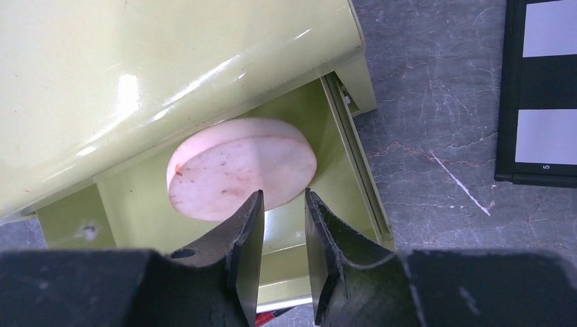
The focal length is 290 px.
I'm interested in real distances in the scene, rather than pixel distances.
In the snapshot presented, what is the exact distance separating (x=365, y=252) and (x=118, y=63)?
123 millimetres

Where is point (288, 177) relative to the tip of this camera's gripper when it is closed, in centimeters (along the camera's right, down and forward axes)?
(0.2, -0.9, 2.2)

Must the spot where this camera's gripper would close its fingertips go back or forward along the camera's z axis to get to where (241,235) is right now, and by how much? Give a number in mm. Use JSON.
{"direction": "back", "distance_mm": 61}

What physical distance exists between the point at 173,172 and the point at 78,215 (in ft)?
0.48

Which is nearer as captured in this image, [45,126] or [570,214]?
[45,126]

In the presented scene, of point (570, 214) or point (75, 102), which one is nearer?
point (75, 102)

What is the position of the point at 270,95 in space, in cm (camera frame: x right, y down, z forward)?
(-0.7, -3.1, 13.2)

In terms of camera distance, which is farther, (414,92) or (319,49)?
(414,92)

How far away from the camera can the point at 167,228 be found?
24.8 cm

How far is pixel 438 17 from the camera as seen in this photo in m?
0.25

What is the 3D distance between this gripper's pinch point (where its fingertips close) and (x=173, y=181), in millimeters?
62

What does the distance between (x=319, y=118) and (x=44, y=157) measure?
155mm

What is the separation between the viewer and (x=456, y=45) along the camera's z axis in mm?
244

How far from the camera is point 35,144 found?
145 millimetres

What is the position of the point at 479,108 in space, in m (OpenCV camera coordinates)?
(0.158, -0.046, 0.239)

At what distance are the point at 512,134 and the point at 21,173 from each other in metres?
0.30

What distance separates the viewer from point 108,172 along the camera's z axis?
162mm

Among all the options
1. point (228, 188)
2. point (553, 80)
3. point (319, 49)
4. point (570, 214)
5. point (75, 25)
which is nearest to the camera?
point (319, 49)

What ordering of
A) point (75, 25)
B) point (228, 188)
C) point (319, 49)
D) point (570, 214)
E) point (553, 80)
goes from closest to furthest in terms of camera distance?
point (319, 49), point (75, 25), point (228, 188), point (553, 80), point (570, 214)

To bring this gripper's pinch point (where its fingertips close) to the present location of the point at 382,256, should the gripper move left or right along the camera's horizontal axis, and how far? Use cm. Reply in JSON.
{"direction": "right", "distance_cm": 2.4}

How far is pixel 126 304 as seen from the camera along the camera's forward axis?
0.03 metres

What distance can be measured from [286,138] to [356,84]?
0.184 feet

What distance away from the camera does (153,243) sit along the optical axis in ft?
0.83

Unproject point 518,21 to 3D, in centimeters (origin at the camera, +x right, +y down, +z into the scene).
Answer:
(16.4, -10.1, 20.6)

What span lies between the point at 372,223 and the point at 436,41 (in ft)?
0.62

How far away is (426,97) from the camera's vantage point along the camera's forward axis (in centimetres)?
25.2

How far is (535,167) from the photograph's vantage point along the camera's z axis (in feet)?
0.65
